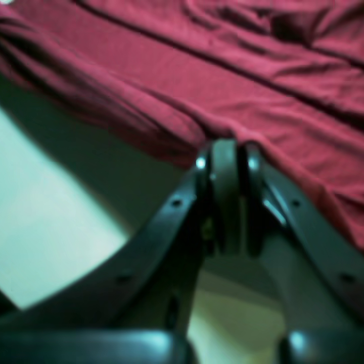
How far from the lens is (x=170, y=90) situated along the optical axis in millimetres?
284

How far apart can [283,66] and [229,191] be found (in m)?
0.219

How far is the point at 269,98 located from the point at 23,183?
23.8cm

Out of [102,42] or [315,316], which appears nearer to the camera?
[315,316]

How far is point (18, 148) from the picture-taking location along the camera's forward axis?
0.300 m

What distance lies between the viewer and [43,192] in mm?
274

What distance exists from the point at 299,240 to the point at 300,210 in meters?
0.012

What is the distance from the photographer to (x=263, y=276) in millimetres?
190

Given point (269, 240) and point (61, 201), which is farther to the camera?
point (61, 201)

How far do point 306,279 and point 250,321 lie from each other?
0.461ft

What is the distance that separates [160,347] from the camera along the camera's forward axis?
0.123 ft

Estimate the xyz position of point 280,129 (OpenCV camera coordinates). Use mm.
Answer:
(88, -47, 236)

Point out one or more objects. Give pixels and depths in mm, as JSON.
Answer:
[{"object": "t-shirt", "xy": [318, 76], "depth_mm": 243}]

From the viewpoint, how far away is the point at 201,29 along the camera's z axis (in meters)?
0.303

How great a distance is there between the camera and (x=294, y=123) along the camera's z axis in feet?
0.769

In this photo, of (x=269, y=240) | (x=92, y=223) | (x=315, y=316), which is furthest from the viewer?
(x=92, y=223)

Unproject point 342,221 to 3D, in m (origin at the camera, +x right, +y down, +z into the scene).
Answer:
(0.114, 0.028, 0.179)

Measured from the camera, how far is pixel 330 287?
50mm
